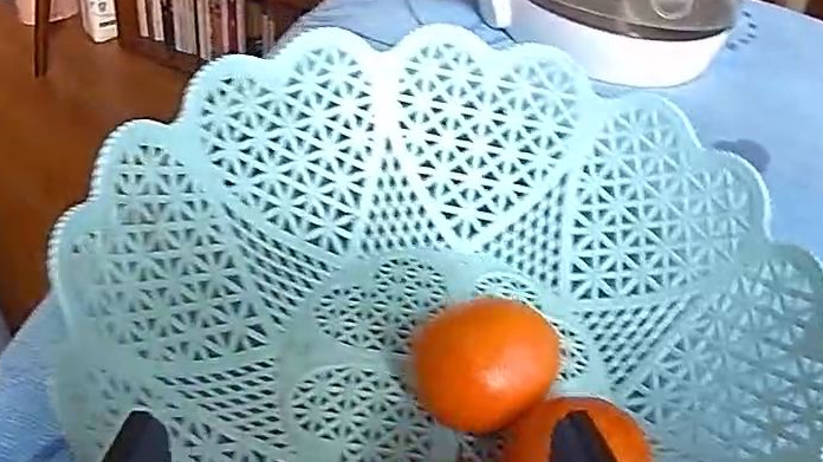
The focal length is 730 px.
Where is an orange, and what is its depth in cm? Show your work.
Pixel: (481, 360)
Edges: (423, 403), (541, 315)
Apparent size = sqrt((541 - 423)^2 + (403 - 315)^2) = 147 px
True size ≈ 3.9 cm
Distance = focal length * true size / apparent size = 730 * 3.9 / 147 = 19.4 cm
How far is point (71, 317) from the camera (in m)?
0.160
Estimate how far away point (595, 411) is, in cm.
17.0
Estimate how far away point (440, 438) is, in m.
0.199
